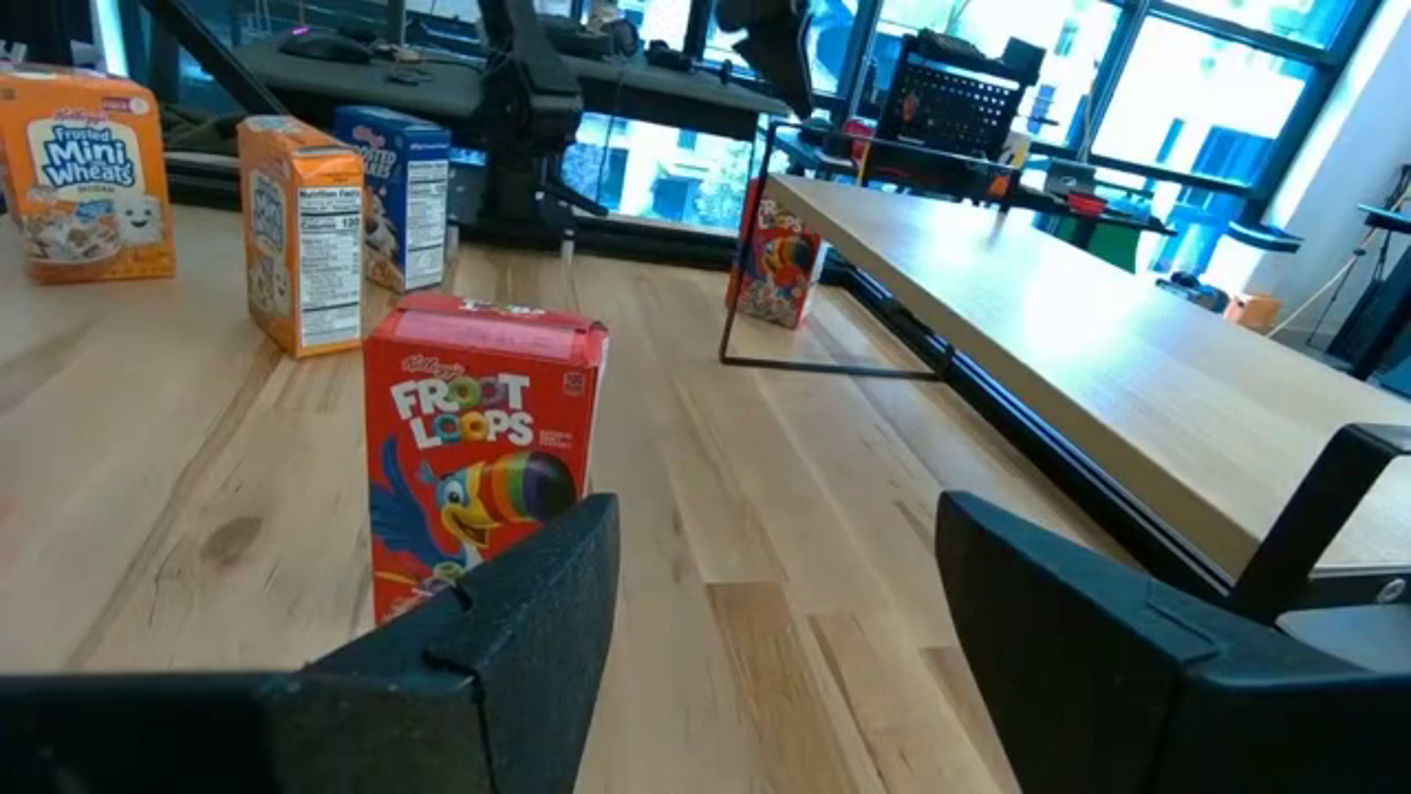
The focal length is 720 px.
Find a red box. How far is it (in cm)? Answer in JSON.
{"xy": [481, 371], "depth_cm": 22.7}
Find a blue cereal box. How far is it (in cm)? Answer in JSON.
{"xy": [404, 144], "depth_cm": 50.0}
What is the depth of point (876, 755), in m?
0.268
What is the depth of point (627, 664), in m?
0.281
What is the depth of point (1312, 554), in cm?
15.6
